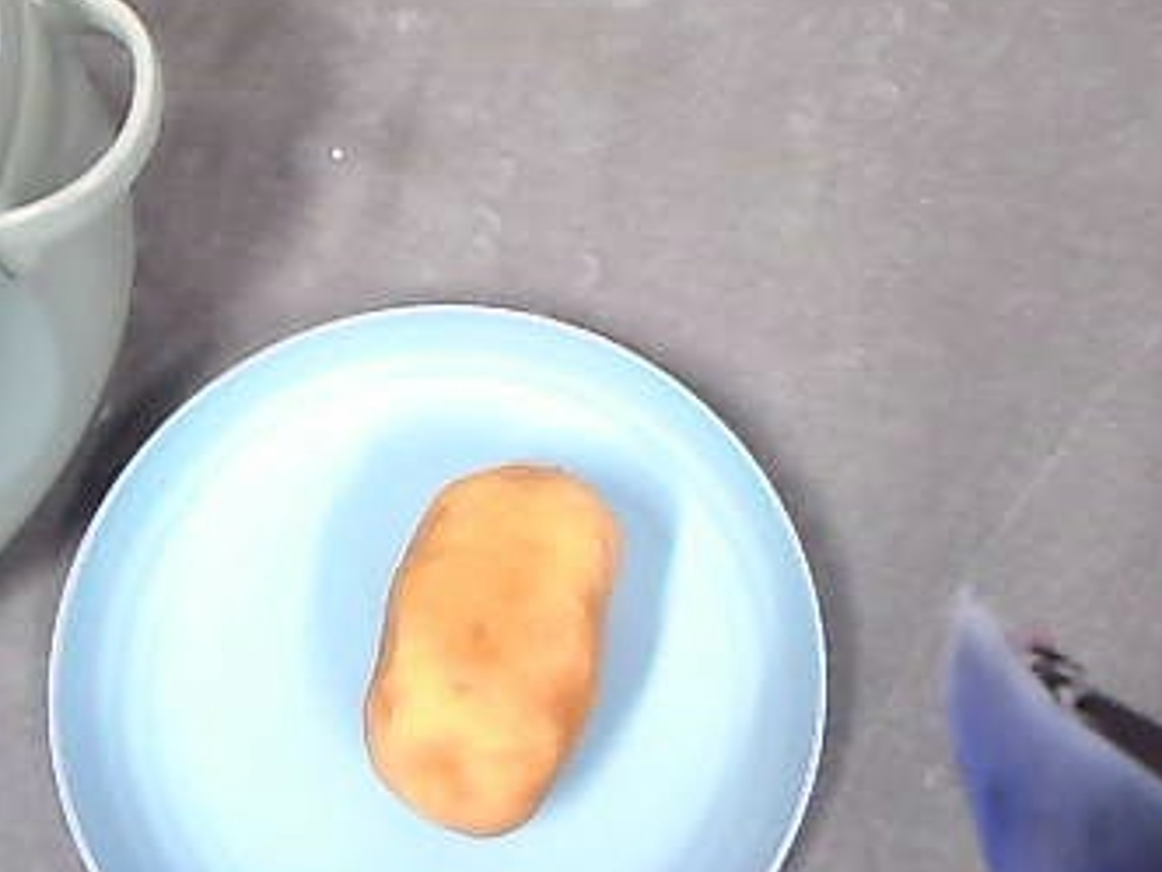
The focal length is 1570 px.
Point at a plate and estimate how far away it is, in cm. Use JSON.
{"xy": [218, 691], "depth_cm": 42.7}
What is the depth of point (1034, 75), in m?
0.487
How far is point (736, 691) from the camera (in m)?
0.412
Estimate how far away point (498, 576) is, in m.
0.380
